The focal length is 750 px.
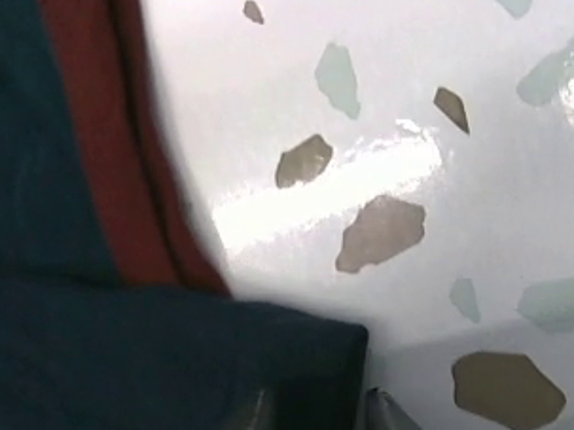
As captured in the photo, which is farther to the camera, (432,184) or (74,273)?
(74,273)

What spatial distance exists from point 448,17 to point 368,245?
0.04 metres

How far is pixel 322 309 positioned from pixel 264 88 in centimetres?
4.5

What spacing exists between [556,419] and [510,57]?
65mm

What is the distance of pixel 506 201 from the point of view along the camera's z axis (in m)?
0.13

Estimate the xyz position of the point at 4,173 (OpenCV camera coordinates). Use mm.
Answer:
(-67, -9, 184)

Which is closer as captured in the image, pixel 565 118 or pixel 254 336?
pixel 565 118

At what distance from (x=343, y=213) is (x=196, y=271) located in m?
0.04

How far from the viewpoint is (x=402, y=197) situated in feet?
0.46

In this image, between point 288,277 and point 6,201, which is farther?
point 6,201

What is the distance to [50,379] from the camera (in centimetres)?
17.5

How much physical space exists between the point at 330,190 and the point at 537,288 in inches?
1.71

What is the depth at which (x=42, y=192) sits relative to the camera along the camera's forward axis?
0.18 m

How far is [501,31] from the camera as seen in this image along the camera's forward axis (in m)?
0.13

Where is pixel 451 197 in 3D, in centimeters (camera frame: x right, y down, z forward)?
(3.0, -0.3, 13.6)

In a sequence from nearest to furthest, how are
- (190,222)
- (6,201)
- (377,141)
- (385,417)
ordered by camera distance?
(385,417)
(377,141)
(190,222)
(6,201)

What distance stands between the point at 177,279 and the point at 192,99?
0.04 meters

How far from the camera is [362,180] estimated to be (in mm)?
143

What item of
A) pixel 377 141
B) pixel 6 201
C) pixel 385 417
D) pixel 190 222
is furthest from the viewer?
pixel 6 201

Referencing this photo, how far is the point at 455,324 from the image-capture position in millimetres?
138

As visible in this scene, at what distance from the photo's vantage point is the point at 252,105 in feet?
0.50

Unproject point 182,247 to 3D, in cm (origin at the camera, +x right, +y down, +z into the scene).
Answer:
(-2.2, 0.7, 16.3)

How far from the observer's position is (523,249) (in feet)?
0.43
